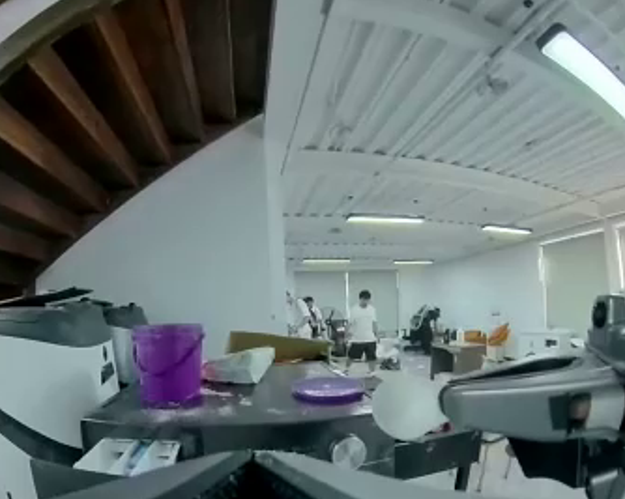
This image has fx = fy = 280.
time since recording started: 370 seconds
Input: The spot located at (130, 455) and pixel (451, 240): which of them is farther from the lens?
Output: Pixel (451, 240)
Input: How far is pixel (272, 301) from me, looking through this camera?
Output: 6.2 ft
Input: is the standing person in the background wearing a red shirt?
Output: no, the shirt they're wearing is white.
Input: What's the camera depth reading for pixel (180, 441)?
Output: 1.2 ft
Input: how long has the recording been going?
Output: it's been going for 370 seconds.
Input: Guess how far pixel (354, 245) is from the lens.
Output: 15.3 ft
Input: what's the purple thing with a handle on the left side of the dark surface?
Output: a plastic bucket
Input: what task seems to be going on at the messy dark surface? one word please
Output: cleaning
